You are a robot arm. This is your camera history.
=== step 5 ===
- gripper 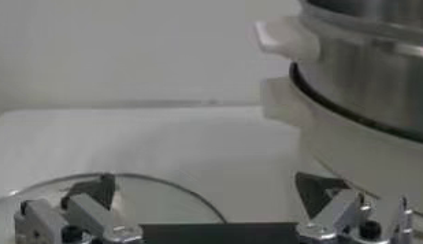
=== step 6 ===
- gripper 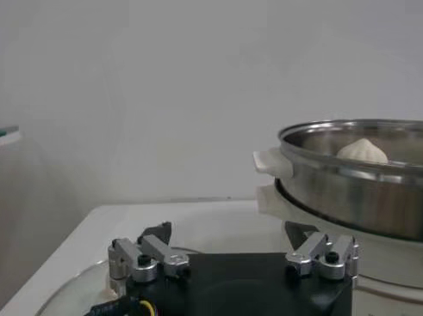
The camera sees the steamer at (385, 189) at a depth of 25.6 centimeters.
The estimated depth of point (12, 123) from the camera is 67.6 centimeters.
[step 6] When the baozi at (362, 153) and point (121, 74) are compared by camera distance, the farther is point (121, 74).
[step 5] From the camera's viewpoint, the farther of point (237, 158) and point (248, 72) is point (248, 72).
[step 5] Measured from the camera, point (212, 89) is 72.1 centimeters away.
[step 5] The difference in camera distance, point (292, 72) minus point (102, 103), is -33.0 centimeters.
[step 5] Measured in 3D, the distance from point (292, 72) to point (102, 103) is 41.3 centimeters.
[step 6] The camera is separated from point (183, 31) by 61.5 centimeters.
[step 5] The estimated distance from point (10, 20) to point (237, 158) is 40.3 centimeters.
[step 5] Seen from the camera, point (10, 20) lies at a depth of 65.9 centimeters.
